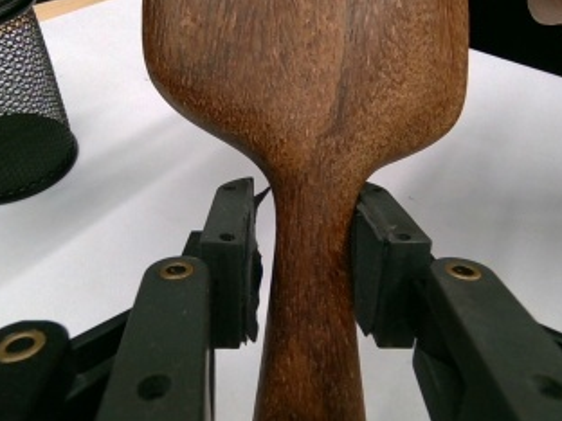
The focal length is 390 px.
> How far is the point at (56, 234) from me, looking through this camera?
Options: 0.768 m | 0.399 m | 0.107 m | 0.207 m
0.207 m
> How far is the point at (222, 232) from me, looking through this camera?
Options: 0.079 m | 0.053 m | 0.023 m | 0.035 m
0.079 m
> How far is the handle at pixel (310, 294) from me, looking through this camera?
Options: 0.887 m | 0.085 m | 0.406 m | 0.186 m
0.085 m
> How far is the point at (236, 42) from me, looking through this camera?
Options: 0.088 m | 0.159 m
0.088 m
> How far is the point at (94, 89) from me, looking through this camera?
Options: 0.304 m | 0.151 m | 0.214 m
0.304 m
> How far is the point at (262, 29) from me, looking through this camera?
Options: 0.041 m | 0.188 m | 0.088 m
0.088 m
